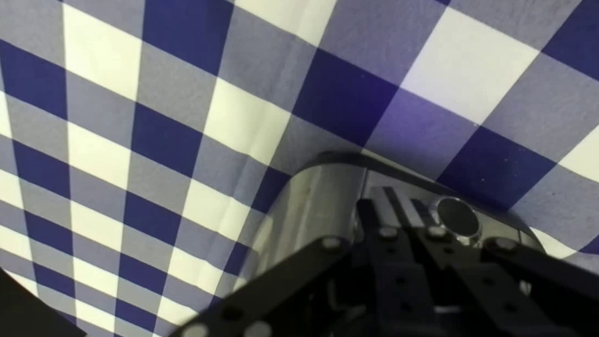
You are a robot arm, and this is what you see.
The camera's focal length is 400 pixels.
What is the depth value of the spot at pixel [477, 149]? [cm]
In this image, the depth of the spot at pixel [477, 149] is roughly 20.4 cm.

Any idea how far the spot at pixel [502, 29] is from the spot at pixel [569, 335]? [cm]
distance from the spot at pixel [502, 29] to the spot at pixel [569, 335] is roughly 13.5 cm

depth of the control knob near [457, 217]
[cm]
The distance from the camera to the control knob near [457, 217] is 18.9 cm.

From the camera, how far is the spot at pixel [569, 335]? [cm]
Relative to the camera, the spot at pixel [569, 335] sits at a depth of 7.6 cm.

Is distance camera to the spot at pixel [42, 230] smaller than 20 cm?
no

